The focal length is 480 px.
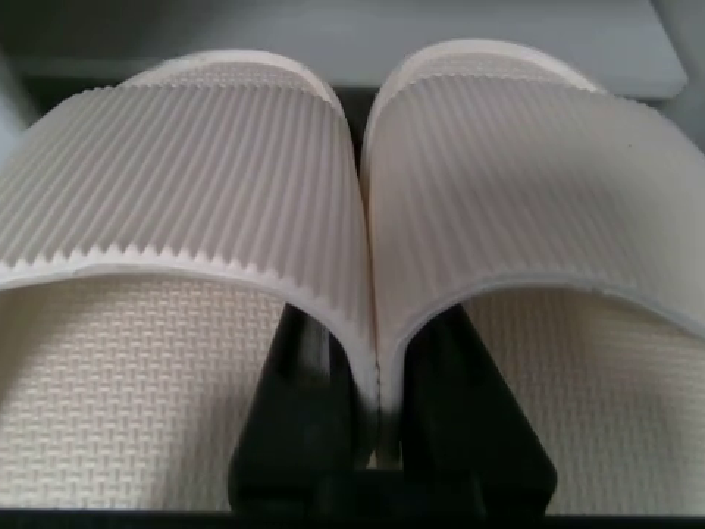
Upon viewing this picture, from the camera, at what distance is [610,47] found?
0.249 m

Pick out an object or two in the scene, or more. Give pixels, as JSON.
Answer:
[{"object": "ribbed straps", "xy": [165, 184]}]

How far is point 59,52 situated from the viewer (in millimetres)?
220

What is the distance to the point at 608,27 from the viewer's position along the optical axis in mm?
250

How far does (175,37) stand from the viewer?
0.733 ft

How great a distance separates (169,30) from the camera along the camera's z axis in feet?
0.735

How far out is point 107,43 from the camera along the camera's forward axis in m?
0.219

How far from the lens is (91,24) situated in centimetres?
22.3
